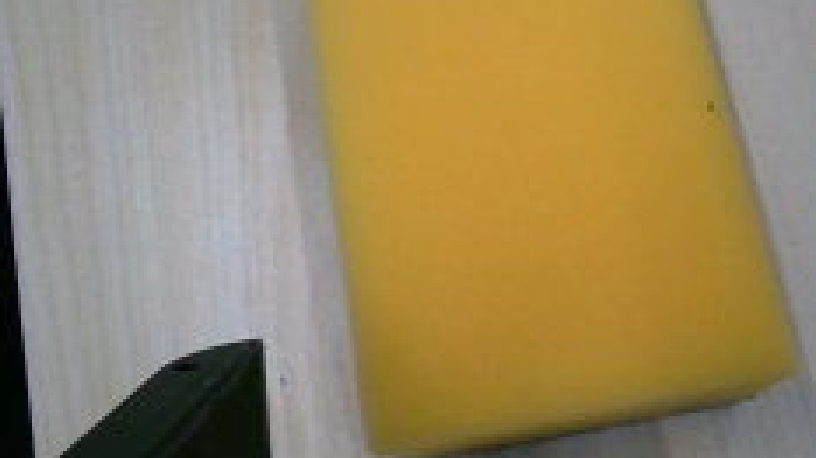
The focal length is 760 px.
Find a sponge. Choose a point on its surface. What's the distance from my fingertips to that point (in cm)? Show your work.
Where the fingertips would meet: at (545, 369), depth: about 11.2 cm
Sponge: at (541, 169), depth: about 12.8 cm
Ahead = object depth - fingertip depth = 12.8 - 11.2 = 1.6 cm
Right of the fingertips: about 0.0 cm
Down from the fingertips: about -3.3 cm
Straight-line distance = sqrt(ahead^2 + right^2 + down^2) = sqrt(1.6^2 + 0.0^2 + (-3.3)^2) = 3.7 cm
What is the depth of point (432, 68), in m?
0.133
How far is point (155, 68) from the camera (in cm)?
17.6
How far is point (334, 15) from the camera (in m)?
0.137
